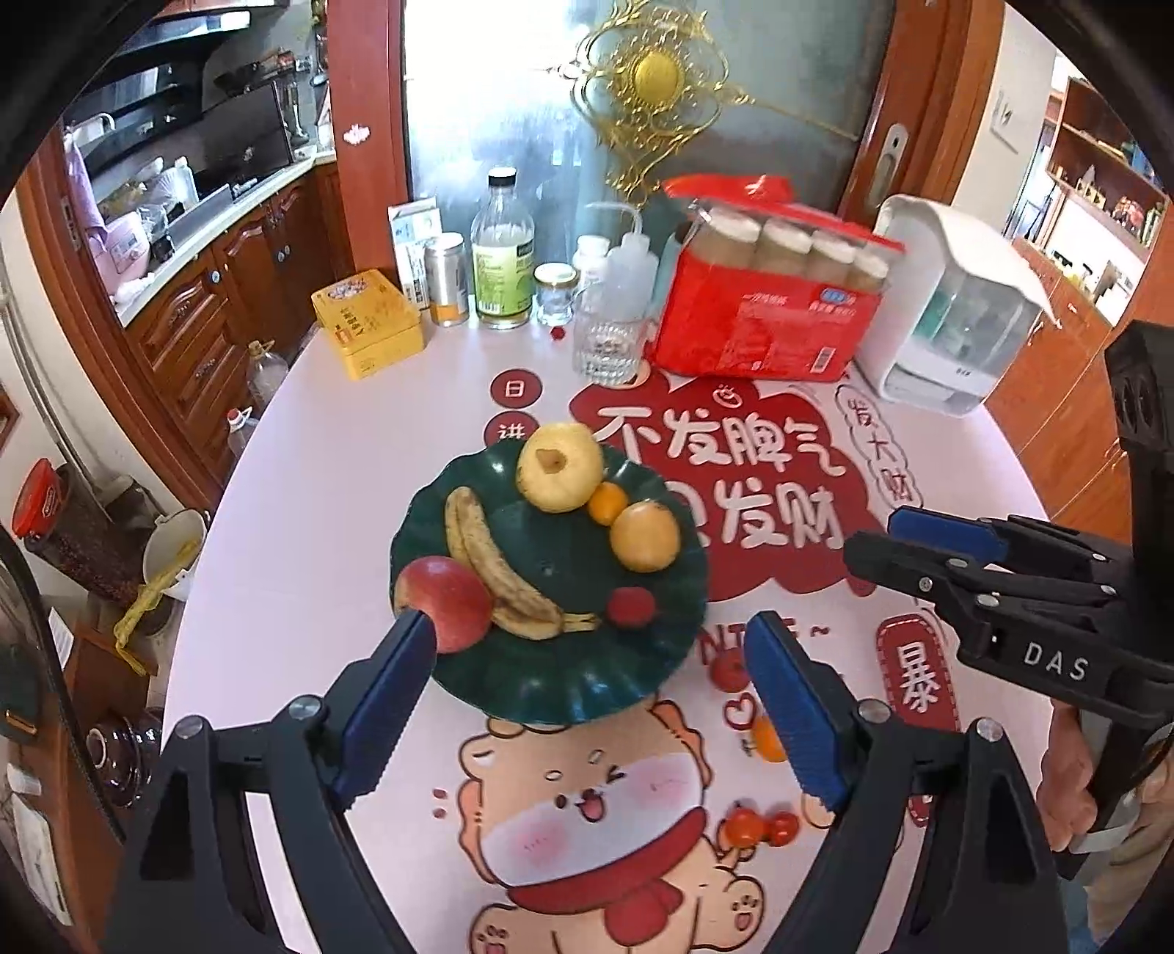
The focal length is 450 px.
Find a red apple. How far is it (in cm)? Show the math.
Pixel: (445, 602)
Edge pixels: (413, 561), (479, 640)
Size in pixels = sqrt((479 - 413)**2 + (640 - 561)**2) = 103 px
True size ~ 6.5 cm
Distance from the camera = focal length * true size / size in pixels = 450 * 6.5 / 103 = 28.4 cm
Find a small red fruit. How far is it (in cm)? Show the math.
Pixel: (632, 606)
Edge pixels: (607, 607), (656, 607)
Size in pixels = 656 - 607 = 49 px
True size ~ 3.5 cm
Distance from the camera = focal length * true size / size in pixels = 450 * 3.5 / 49 = 32.1 cm
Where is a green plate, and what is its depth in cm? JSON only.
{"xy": [580, 683], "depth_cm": 29.3}
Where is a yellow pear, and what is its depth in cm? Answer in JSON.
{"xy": [560, 467], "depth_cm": 34.1}
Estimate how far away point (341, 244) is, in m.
1.584
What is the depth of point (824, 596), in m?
0.361
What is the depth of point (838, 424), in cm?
49.7
